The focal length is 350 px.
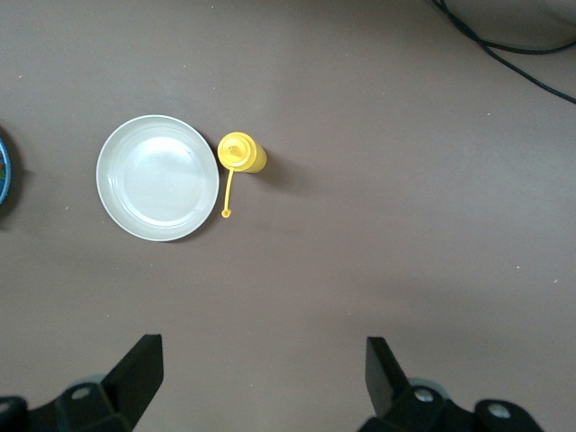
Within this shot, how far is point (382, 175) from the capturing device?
55.6cm

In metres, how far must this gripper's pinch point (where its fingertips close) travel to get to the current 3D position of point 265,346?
0.465

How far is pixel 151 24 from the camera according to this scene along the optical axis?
550mm

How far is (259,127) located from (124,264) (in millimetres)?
327

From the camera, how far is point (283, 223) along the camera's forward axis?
57.2 centimetres

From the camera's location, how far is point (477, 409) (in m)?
0.097

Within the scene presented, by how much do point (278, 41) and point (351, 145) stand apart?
0.198 m

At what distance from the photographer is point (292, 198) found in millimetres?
566

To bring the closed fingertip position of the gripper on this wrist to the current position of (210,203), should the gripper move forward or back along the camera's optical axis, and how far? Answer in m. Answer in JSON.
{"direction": "forward", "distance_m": 0.396}

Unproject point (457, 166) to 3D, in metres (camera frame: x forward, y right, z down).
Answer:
(0.550, 0.265, -0.082)

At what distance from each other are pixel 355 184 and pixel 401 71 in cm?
18.9

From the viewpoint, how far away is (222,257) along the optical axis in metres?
0.585

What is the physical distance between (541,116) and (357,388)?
1.745ft

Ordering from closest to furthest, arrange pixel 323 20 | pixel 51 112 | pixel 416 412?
pixel 416 412
pixel 323 20
pixel 51 112

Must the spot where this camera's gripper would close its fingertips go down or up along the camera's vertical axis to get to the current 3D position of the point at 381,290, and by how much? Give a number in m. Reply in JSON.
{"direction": "down", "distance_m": 0.061}

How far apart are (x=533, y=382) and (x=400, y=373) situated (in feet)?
2.081

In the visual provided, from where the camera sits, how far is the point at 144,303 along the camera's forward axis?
0.601 m

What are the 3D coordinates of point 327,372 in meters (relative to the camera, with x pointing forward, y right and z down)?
(0.597, 0.063, 0.266)

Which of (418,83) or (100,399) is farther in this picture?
(418,83)

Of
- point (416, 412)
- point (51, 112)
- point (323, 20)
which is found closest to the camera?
point (416, 412)

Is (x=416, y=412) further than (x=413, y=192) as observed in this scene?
No

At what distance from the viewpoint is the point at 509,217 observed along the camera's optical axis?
1.819 ft

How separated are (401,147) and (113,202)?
18.62 inches

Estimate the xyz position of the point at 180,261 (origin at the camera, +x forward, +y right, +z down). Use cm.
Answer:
(58.9, -18.6, 7.5)

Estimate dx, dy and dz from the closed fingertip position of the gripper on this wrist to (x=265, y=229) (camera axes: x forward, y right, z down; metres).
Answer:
(0.411, -0.029, -0.041)

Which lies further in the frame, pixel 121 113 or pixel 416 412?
pixel 121 113

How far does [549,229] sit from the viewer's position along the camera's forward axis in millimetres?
553
